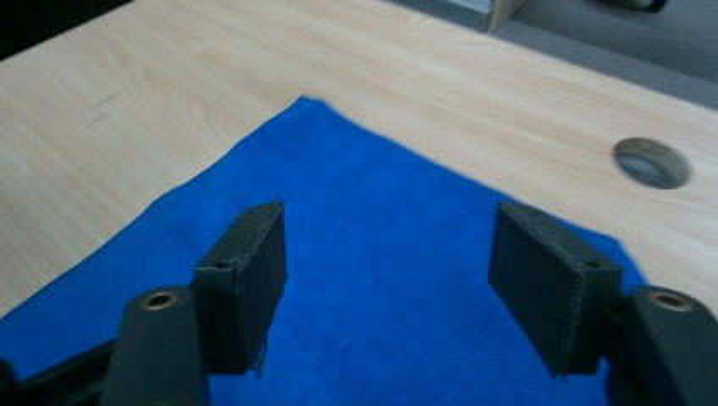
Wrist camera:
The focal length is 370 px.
How far off is the cloth near (339, 153) from whoever took this picture? Report lengths in centimetres. Roughly is fine. Digits only.
=> 28
When you look at this picture and think about how far things are from the camera, which would you say is nearer, the spot at (620, 27) or the spot at (92, 78)?
=> spot at (92, 78)
Please determine how far apart the cloth near (339, 153) and the spot at (620, 27) are. Report lengths in centimetres. Roughly is fine. Digits only.
=> 161
what depth is the spot at (488, 339) at
Report lengths in centimetres. Roughly is fine. Digits only.
=> 19
How far from the camera would you say the spot at (618, 58) is? Report lengths in centimetres. Roughly is fine. Digits only.
=> 127
Estimate depth: the spot at (354, 352). Report lengths in centimetres. Roughly is fine. Digits only.
=> 19
